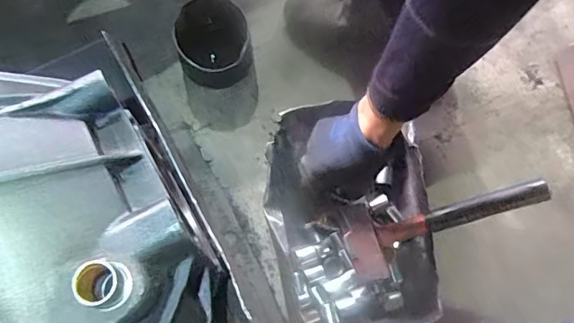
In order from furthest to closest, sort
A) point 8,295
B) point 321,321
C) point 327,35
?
point 327,35
point 321,321
point 8,295

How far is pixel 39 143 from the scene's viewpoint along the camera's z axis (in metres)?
0.327

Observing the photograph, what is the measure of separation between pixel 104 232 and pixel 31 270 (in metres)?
0.051

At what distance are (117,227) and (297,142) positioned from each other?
0.356m

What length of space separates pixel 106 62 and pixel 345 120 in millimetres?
312

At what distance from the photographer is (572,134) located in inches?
27.71

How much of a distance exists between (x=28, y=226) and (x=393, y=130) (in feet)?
1.189

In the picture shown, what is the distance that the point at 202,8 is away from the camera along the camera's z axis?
668 millimetres

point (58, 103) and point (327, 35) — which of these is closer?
point (58, 103)

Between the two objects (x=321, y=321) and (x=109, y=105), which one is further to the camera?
(x=321, y=321)

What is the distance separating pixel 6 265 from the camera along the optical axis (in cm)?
27.6

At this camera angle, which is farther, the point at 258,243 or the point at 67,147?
the point at 258,243

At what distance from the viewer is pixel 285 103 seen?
70.5 centimetres

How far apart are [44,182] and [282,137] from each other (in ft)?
1.196

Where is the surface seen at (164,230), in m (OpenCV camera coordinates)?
(-0.085, 0.048, 0.325)

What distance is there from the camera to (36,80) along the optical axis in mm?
411

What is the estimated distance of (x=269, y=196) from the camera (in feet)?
2.054

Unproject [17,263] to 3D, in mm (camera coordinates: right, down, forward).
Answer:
(-163, 62, 280)

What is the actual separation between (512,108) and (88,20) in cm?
66.6

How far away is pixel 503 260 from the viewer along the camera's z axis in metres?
0.670

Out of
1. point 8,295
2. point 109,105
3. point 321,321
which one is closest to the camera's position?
point 8,295

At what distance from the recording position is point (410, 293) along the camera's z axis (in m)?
0.613

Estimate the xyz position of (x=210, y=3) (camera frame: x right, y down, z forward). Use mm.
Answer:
(-110, -226, 669)
